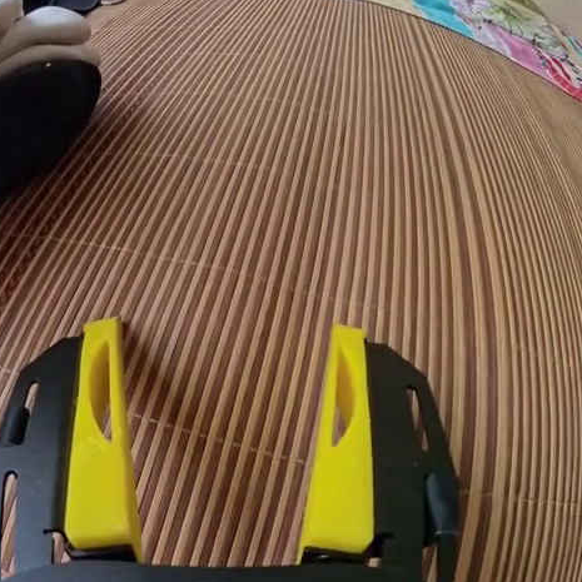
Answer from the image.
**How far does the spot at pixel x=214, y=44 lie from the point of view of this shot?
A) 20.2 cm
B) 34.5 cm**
B)

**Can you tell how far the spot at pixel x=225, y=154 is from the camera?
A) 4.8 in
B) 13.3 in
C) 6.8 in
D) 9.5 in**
D)

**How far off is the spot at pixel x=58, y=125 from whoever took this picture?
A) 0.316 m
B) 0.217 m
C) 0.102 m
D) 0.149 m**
B)

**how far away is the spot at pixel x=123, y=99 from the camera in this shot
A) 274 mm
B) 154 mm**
A)

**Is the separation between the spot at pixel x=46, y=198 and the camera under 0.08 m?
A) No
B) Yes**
A)

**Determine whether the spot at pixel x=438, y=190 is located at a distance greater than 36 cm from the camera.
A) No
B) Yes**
A)

